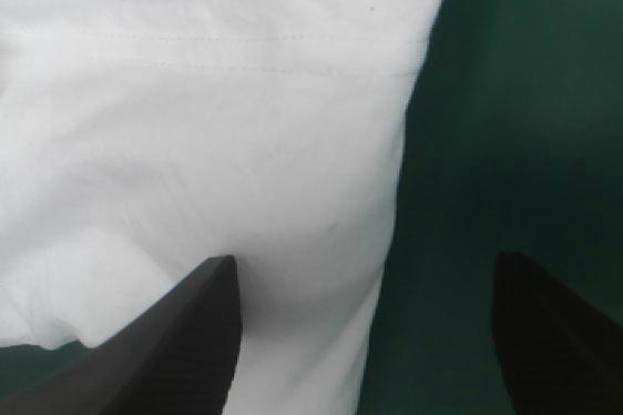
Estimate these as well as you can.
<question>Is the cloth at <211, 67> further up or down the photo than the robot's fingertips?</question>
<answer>up</answer>
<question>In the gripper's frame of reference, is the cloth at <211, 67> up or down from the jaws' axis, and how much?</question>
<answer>up 4.5 cm</answer>
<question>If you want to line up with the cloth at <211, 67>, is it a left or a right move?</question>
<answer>left</answer>
